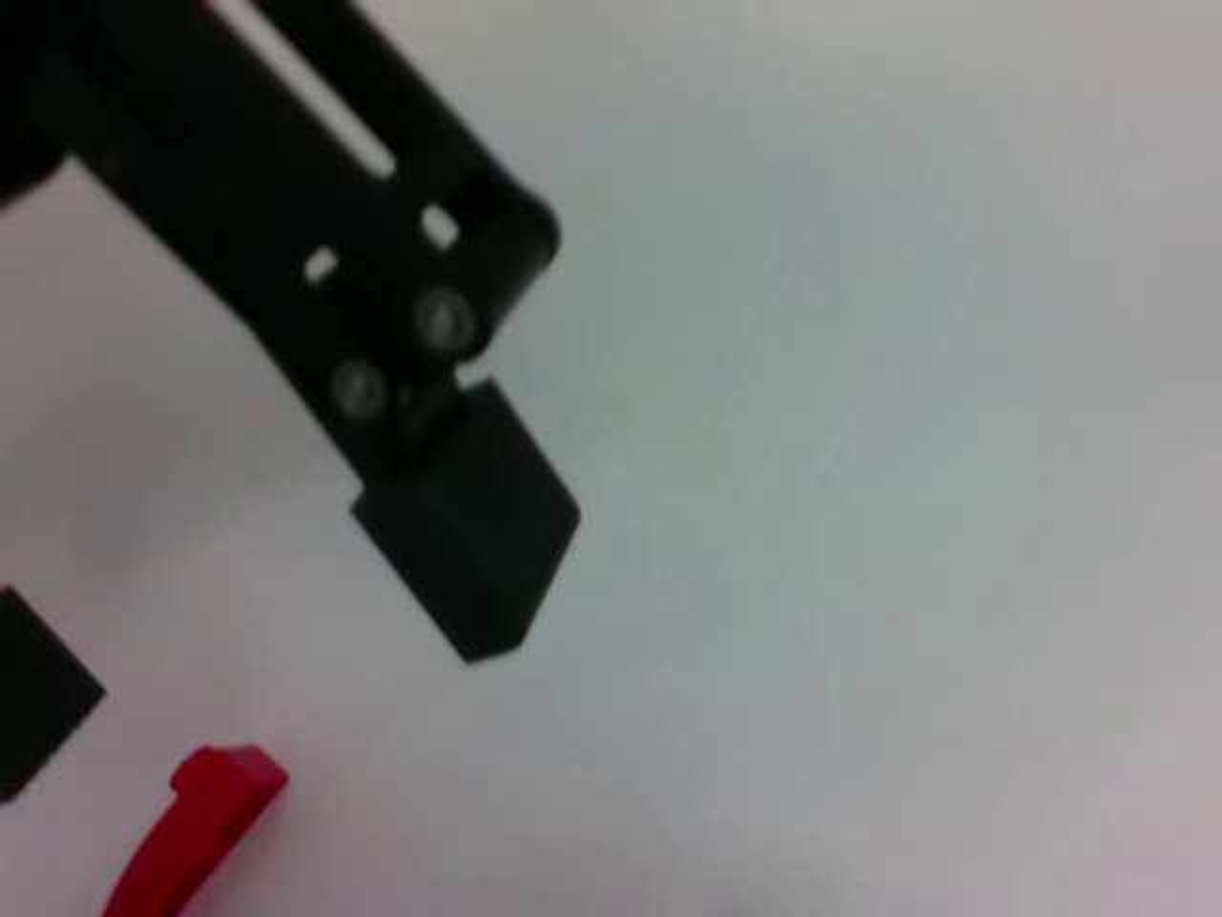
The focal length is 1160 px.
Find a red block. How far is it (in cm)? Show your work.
Position in the image: (201, 824)
Opposite edges: (160, 815), (221, 864)
Size in pixels = √((221 − 160)² + (864 − 815)²) = 78 px
Physical size ≈ 1.4 cm
Depth = focal length × physical size / size in pixels = 1160 × 1.4 / 78 = 20.8 cm
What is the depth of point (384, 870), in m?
0.203
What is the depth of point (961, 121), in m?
0.219
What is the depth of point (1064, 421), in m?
0.206
